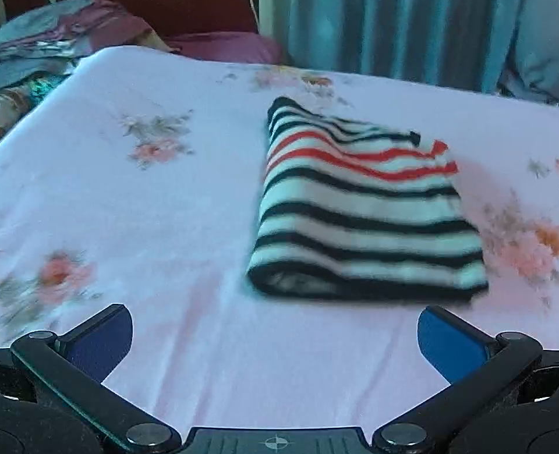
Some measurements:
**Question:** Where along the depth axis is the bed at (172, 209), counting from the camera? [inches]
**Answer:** Its depth is about 17.7 inches.

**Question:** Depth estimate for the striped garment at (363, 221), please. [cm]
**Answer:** About 39.1 centimetres.

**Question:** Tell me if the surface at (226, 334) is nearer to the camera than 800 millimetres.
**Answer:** yep

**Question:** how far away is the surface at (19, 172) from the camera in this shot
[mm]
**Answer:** About 478 millimetres.

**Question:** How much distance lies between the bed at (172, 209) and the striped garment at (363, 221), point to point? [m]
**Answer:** ~0.198 metres

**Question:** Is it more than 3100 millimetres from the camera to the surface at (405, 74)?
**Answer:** nope

